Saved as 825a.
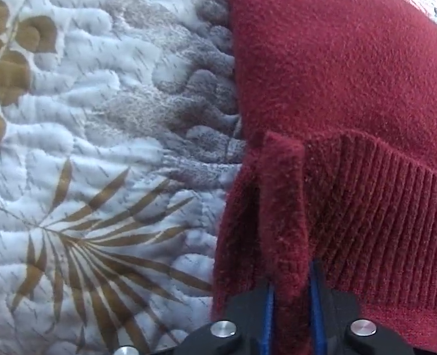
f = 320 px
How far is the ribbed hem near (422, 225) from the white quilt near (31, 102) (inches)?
7.7

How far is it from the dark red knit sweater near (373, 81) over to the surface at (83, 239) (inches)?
6.1

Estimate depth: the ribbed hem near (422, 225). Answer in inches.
5.2

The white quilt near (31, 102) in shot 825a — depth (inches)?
5.0

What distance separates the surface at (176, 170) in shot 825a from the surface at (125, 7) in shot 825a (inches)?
3.6

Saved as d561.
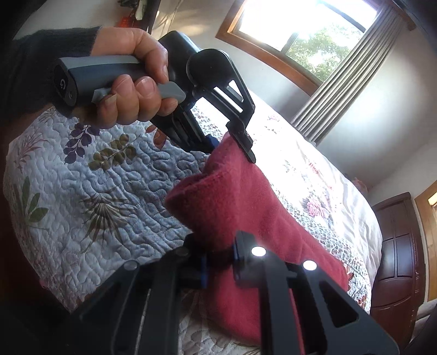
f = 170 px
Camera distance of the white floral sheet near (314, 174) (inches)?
34.1

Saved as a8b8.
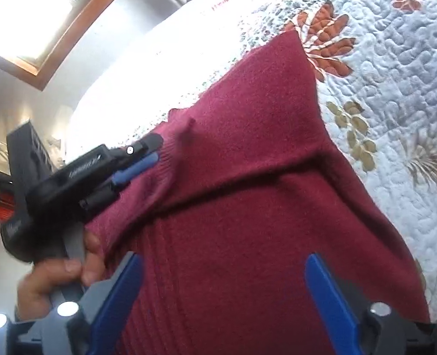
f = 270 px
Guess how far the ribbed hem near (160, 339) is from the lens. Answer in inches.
10.5

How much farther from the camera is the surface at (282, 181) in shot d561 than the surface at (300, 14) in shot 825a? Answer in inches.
23.1

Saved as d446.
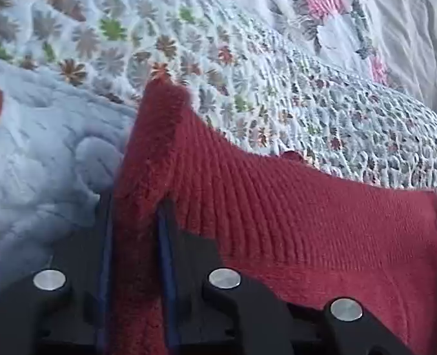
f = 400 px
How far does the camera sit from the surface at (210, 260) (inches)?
3.8

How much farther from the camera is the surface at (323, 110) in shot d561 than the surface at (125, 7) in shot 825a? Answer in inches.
44.7

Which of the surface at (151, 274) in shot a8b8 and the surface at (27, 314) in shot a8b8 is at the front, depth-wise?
surface at (27, 314) in shot a8b8

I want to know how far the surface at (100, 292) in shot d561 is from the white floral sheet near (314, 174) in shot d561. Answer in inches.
40.1

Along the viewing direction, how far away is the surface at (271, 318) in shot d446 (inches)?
2.9

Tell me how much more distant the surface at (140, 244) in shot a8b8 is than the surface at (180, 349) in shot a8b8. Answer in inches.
2.8

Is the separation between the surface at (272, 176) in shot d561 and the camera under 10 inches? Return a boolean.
false

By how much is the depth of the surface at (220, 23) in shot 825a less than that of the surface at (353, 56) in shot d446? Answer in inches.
17.7

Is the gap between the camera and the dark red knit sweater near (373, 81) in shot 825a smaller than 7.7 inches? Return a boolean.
true

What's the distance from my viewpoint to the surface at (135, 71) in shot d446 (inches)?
6.7

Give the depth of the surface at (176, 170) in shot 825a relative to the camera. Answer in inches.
5.7

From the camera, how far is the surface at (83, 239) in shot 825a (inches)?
4.9

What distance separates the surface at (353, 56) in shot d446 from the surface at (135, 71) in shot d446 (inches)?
21.1

